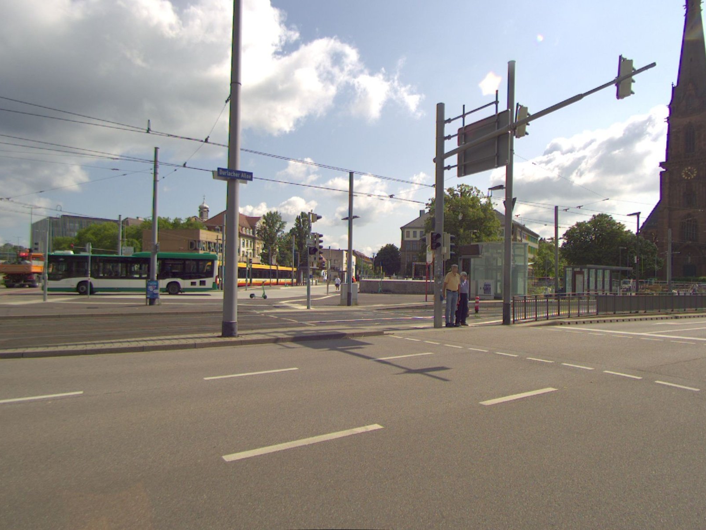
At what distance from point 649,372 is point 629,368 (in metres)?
0.26

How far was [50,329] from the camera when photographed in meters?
11.2

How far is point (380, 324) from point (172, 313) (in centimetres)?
832

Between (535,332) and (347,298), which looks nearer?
(535,332)

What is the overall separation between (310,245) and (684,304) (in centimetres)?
2107

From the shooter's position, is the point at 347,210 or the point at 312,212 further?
the point at 347,210

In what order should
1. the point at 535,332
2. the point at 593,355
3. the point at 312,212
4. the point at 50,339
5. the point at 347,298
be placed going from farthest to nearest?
the point at 347,298 → the point at 312,212 → the point at 535,332 → the point at 50,339 → the point at 593,355

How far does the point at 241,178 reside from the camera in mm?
10619

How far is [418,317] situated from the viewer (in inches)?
680

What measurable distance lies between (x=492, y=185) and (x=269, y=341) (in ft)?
34.5

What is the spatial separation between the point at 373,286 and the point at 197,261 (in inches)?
681

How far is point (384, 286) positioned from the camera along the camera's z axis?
142ft

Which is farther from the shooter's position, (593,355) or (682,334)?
(682,334)

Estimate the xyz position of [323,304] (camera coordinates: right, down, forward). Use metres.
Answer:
(-1.56, 1.96, 22.34)

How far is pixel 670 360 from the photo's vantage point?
7.77 m

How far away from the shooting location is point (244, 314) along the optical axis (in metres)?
17.0

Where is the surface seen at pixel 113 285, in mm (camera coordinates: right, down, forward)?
(-17726, 1497, 31644)

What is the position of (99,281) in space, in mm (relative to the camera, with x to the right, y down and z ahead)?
(-18564, 1137, 31244)

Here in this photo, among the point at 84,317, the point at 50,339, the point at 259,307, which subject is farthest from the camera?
the point at 259,307

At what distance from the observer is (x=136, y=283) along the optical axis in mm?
32237

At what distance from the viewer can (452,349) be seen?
875 centimetres

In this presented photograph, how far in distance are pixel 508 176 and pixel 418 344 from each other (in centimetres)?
889

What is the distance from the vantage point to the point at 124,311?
16339 millimetres
